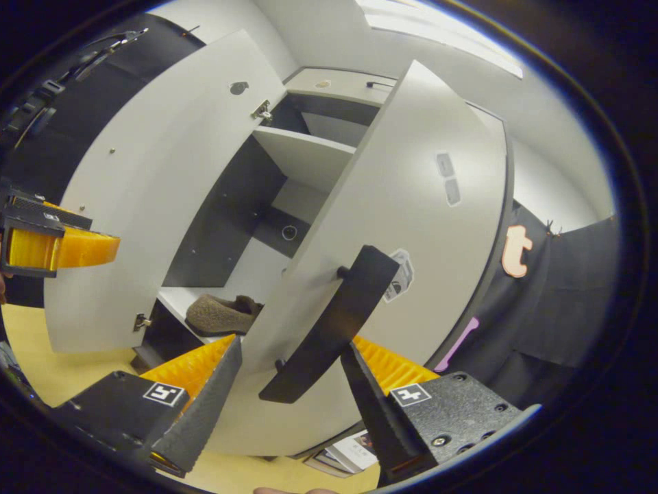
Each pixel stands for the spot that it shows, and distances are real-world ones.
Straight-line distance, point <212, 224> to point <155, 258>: 0.162m.
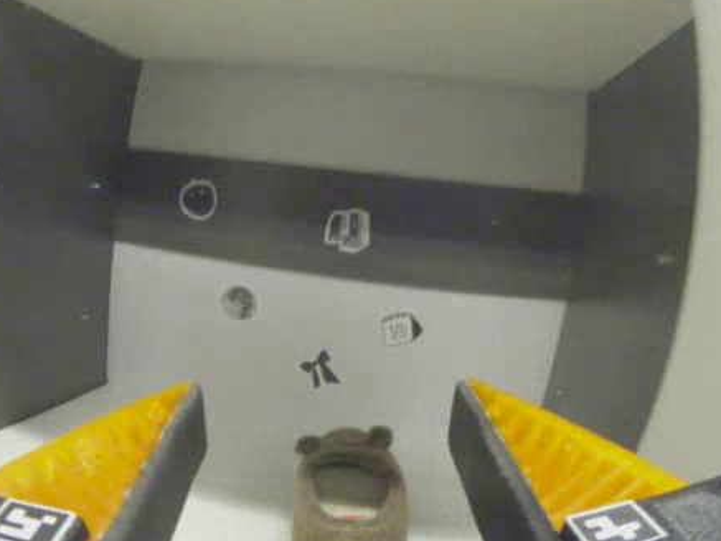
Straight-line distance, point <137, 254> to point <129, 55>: 0.255m.
